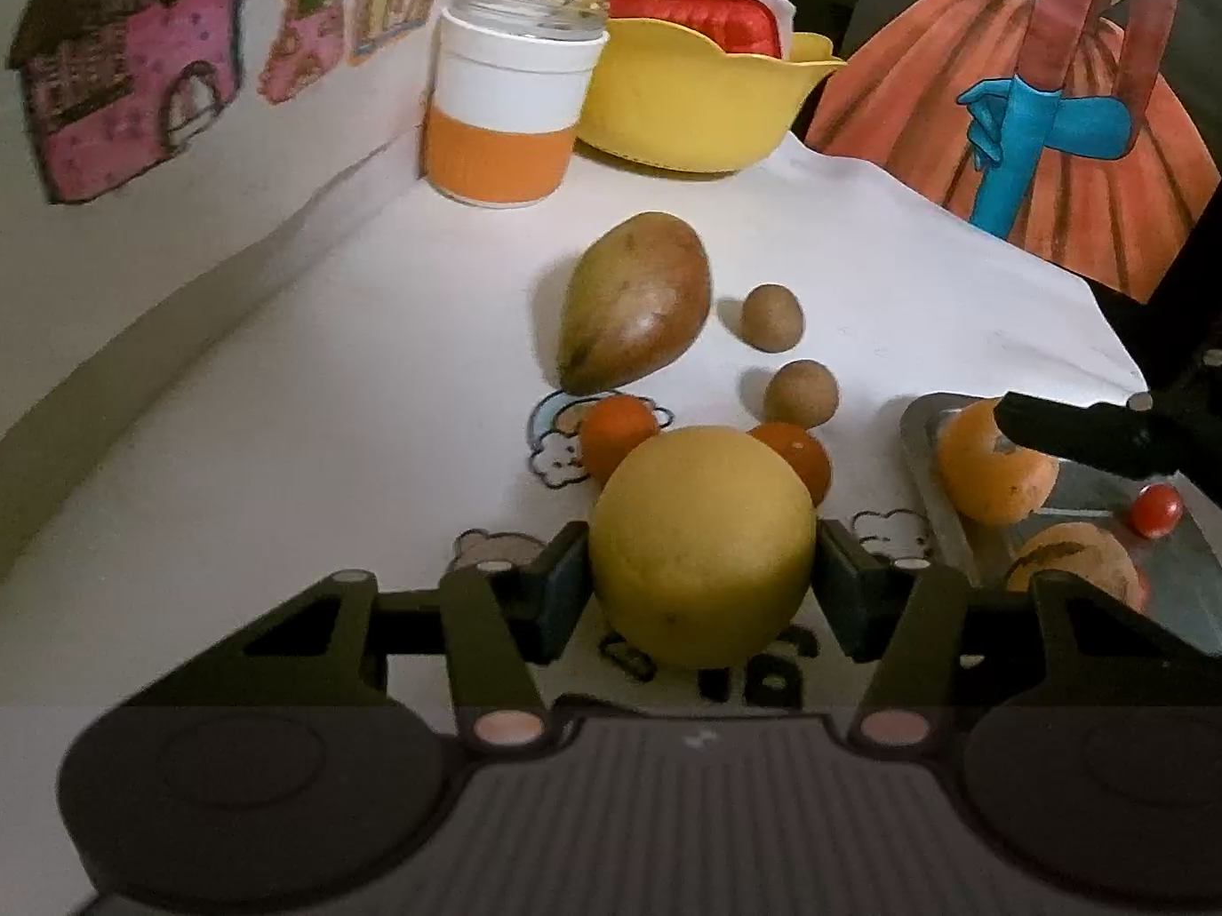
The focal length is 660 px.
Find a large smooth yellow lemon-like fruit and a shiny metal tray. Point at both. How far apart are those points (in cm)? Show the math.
Large smooth yellow lemon-like fruit: at (703, 524), depth ≈ 12.8 cm
Shiny metal tray: at (1207, 581), depth ≈ 23.5 cm
Gap across the image ≈ 25.0 cm
Depth gap = 23.5 − 12.8 = 10.7 cm
Straight-line distance = √(gap across the image² + depth gap²) = √(25.0² + 10.7²) = 27.2 cm
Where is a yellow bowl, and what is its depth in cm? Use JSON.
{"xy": [668, 99], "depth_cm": 34.7}
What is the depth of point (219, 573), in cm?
13.1
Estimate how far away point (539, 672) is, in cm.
14.7
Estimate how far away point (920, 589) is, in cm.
9.5
